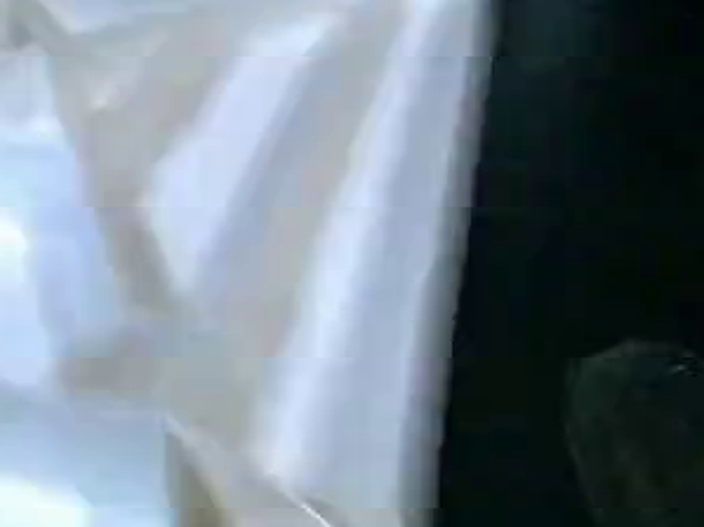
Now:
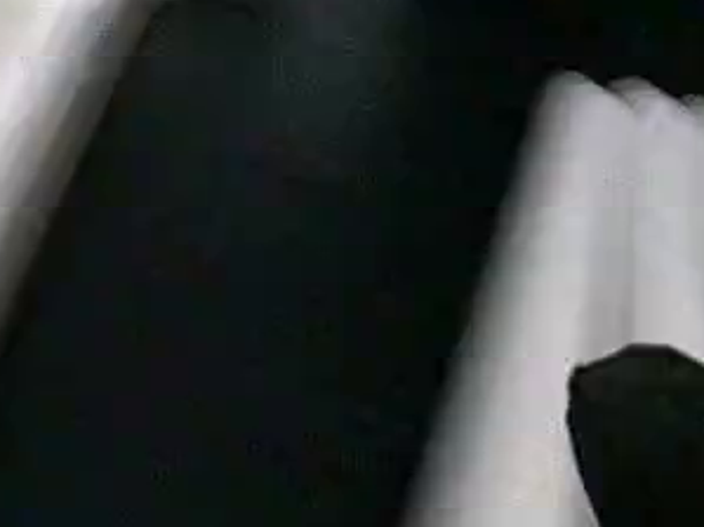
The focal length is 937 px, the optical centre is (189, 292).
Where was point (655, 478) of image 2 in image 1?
on the gripper
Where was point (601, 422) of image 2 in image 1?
on the gripper
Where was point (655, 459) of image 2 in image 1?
on the gripper
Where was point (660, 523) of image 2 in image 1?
on the gripper
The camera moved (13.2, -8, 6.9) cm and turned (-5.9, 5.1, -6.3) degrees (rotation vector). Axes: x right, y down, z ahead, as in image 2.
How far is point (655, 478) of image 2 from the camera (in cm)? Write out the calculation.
In image 1: it moves with the camera, so can't triangulate
Depth ≈ 8.1 cm
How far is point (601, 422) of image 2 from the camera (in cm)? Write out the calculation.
In image 1: it moves with the camera, so can't triangulate
Depth ≈ 9.0 cm
